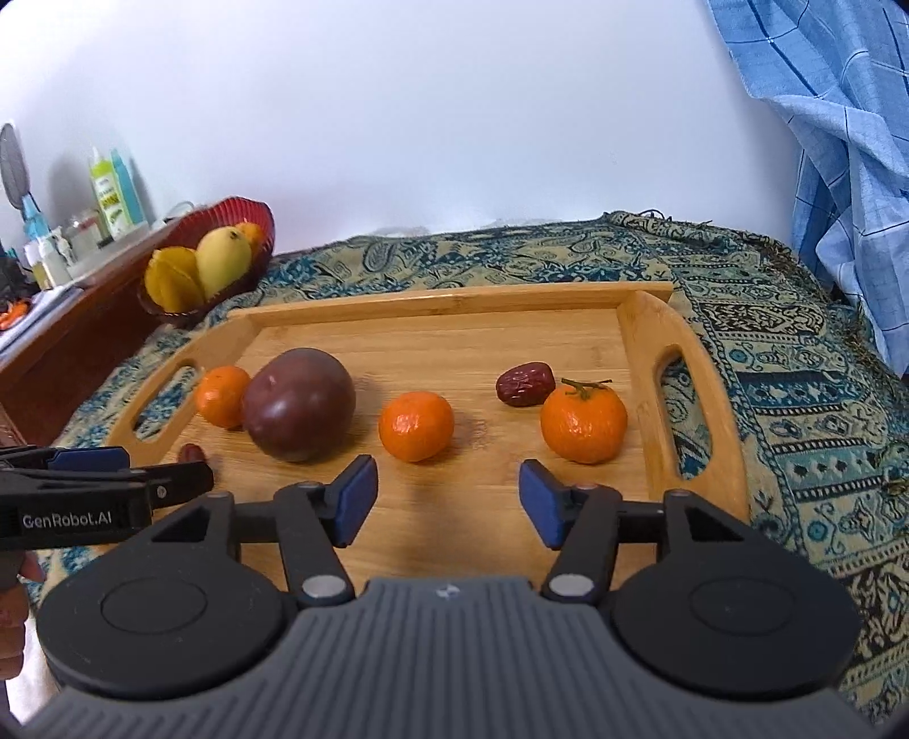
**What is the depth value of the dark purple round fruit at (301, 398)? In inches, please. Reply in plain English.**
7.9 in from the camera.

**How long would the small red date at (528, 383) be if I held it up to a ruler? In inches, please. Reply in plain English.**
around 1.2 in

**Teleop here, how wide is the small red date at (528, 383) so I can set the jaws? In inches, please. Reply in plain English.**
0.9 in, roughly.

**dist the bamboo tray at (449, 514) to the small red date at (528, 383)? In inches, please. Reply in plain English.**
I'd say 3.1 in.

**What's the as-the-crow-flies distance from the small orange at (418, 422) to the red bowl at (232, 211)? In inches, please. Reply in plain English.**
I get 20.8 in.

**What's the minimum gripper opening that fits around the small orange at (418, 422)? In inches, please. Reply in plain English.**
About 1.4 in.

